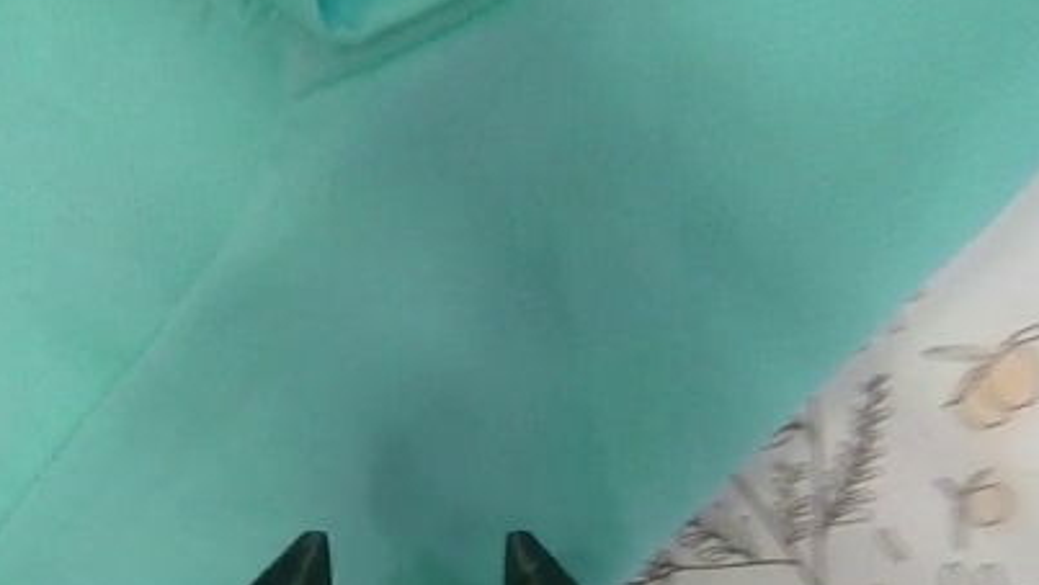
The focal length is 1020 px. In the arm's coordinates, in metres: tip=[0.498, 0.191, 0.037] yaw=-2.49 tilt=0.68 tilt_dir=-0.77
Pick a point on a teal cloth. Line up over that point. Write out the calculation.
Teal cloth: at (398, 173)
Going straight down, the gripper lands at: (431, 511)
Gap right in the picture ≈ -0.006 m
Gap up in the picture ≈ 0.055 m
Picture right, in the arm's axes = (cos(yaw), sin(yaw)) = (cos(-2.49), sin(-2.49)) = (-0.795, -0.606)
Picture up, in the arm's axes = (-sin(yaw), cos(yaw)) = (0.606, -0.795)
Move = gap right × picture right + gap up × picture up = -0.006 × (-0.795, -0.606) + 0.055 × (0.606, -0.795) = (0.038, -0.040) m
New position = tip + move = (0.498, 0.191) + (0.038, -0.040) = (0.536, 0.151) m
Length of the move = √(0.038² + (-0.040)²) = 0.055 m
Lined up to begin with (within 0.02 m)? 0.055 ≥ 0.02, so no
